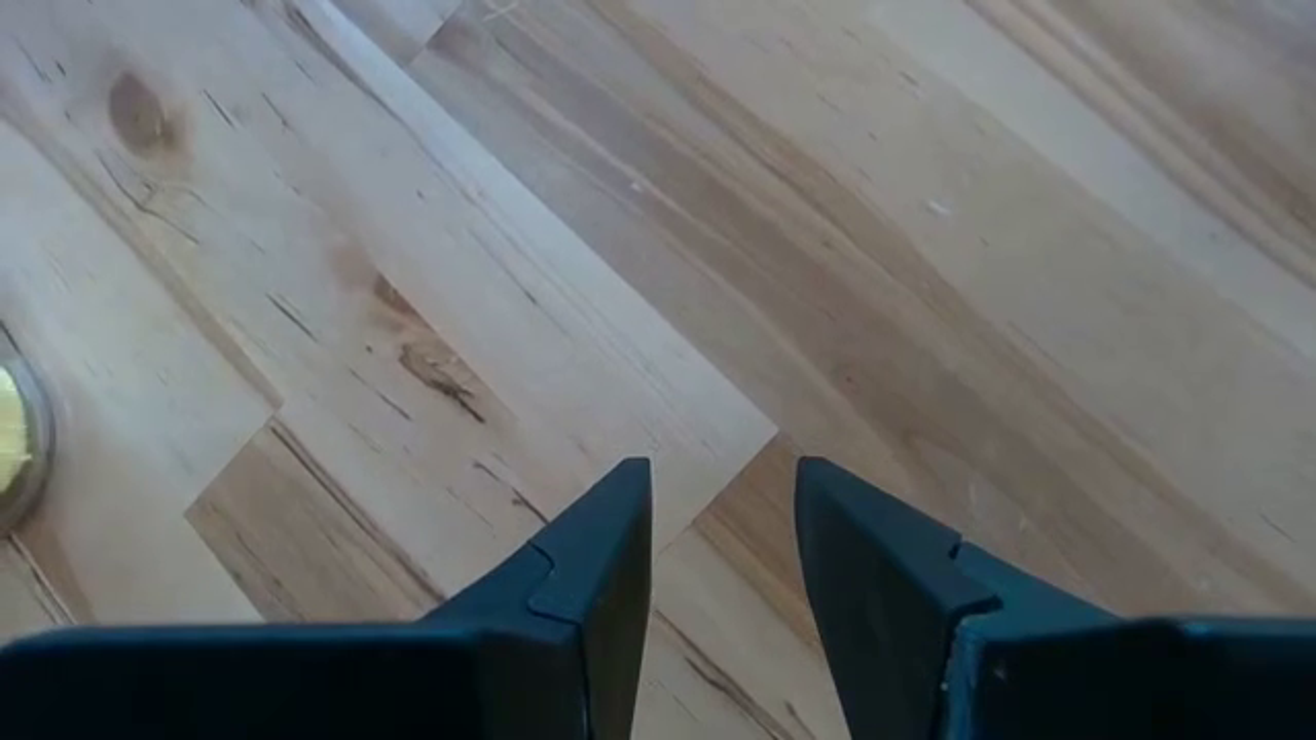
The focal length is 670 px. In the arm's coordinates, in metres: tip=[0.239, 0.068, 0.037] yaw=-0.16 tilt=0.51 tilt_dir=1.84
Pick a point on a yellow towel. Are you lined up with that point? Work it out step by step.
Yellow towel: at (15, 455)
Spot straight below the gripper: (763, 471)
Gap right in the picture ≈ -0.220 m
Gap up in the picture ≈ 0.001 m
Picture right, in the arm's axes = (cos(yaw), sin(yaw)) = (cos(-0.16), sin(-0.16)) = (0.987, -0.159)
Picture up, in the arm's axes = (-sin(yaw), cos(yaw)) = (0.159, 0.987)
Move = gap right × picture right + gap up × picture up = -0.220 × (0.987, -0.159) + 0.001 × (0.159, 0.987) = (-0.217, 0.036) m
Target = tip + move = (0.239, 0.068) + (-0.217, 0.036) = (0.022, 0.104) m
Distance to move = √((-0.217)² + 0.036²) = 0.220 m
Lined up (within 0.02 m)? 0.220 ≥ 0.02, so no
